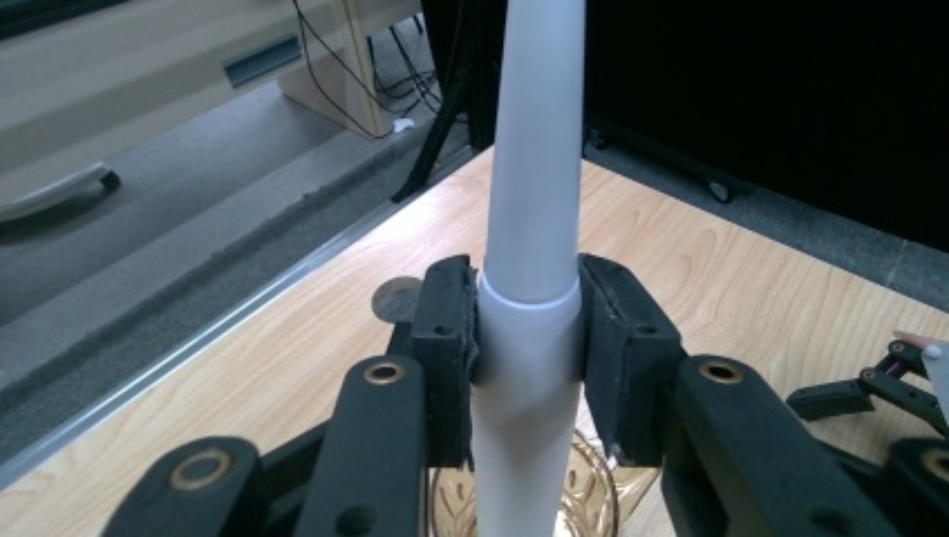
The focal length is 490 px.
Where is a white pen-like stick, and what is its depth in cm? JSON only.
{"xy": [524, 397], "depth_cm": 9.6}
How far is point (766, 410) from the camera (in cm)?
6.2
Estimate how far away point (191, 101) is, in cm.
118.8
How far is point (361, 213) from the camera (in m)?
1.428
